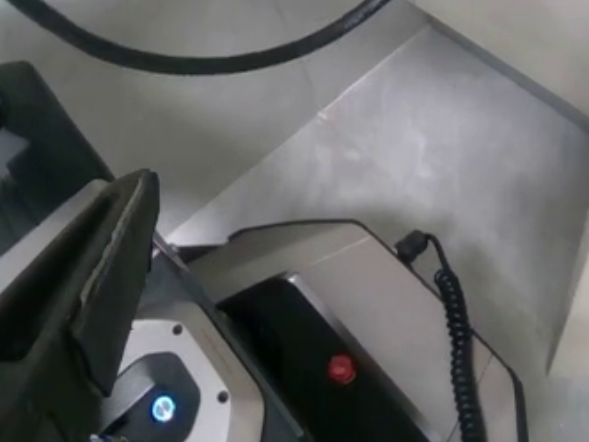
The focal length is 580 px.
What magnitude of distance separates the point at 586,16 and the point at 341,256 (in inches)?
17.32

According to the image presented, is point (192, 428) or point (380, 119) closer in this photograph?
point (192, 428)

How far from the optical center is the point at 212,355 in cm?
58.4

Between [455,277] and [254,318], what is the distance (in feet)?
0.927

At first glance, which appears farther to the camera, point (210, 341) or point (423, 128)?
point (423, 128)

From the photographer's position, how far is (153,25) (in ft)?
2.378

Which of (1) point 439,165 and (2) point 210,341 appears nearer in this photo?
(2) point 210,341

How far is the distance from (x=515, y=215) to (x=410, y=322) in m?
0.223

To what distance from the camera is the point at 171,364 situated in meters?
0.595

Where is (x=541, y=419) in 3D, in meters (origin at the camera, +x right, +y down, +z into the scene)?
(0.306, 0.246, 0.700)

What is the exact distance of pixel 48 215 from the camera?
64.5 cm

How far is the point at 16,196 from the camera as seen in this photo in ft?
2.222

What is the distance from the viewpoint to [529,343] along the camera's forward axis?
74.1 centimetres

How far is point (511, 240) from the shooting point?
0.811m

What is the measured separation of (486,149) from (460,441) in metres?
0.431

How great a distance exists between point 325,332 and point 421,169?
0.313 meters

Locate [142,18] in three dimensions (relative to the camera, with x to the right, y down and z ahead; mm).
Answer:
(-181, -244, 710)

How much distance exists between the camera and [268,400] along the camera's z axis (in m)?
0.585

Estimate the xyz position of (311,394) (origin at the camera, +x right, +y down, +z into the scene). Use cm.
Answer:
(2.4, 22.4, 75.7)

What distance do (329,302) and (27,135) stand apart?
0.431m

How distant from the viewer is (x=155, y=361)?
1.973ft
